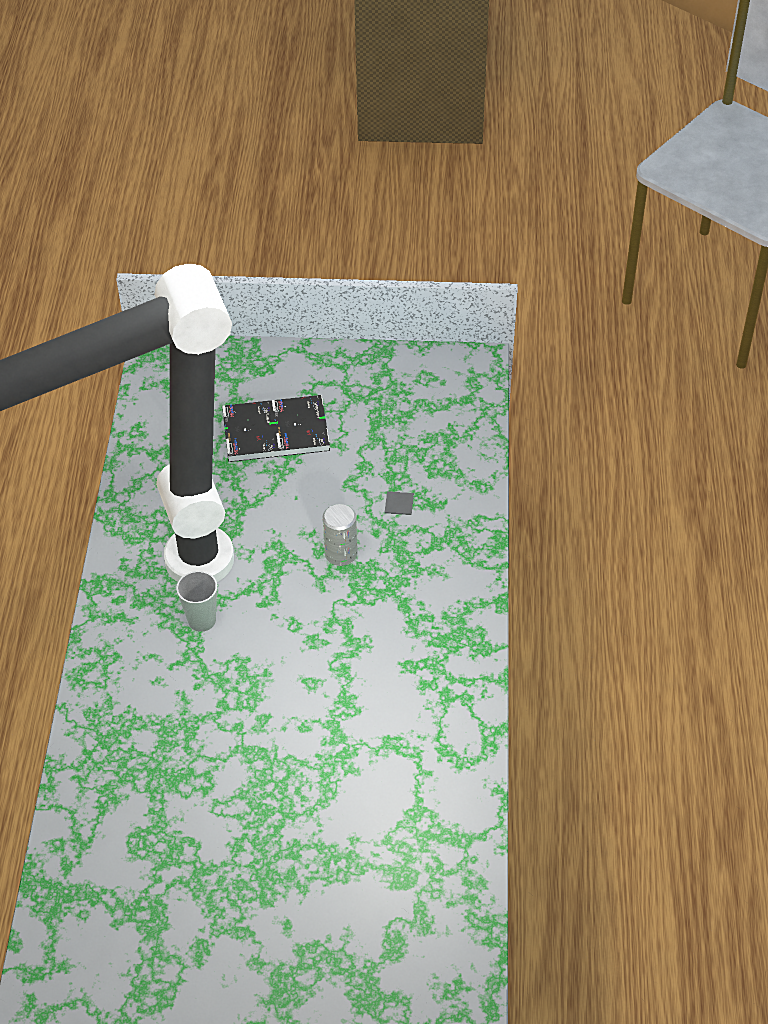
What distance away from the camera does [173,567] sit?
3407 mm

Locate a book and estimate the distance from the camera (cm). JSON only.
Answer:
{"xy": [275, 428], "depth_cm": 366.3}

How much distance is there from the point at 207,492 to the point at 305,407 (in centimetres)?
50.5

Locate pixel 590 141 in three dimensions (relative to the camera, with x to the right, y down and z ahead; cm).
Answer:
(63.0, -113.0, 525.6)

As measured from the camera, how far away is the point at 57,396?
4.593m

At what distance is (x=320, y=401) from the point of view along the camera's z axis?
371.2 cm

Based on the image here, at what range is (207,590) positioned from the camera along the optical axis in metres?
3.337

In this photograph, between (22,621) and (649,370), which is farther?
(649,370)

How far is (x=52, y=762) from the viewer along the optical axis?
316.5cm

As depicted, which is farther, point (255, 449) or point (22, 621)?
point (22, 621)

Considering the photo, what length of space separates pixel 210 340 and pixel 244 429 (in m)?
0.732

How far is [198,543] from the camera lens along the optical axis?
3356 mm

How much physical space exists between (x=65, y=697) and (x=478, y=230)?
2.275 meters

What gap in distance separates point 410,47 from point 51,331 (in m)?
1.328

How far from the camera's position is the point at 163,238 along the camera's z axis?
499.1cm

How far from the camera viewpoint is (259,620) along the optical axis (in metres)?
3.366

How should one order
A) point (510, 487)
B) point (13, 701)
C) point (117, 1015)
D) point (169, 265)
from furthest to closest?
point (169, 265) → point (510, 487) → point (13, 701) → point (117, 1015)

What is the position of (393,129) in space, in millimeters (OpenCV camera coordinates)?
(29, -1159, 5222)

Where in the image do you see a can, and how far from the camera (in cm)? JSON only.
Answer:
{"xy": [340, 534], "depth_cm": 336.8}
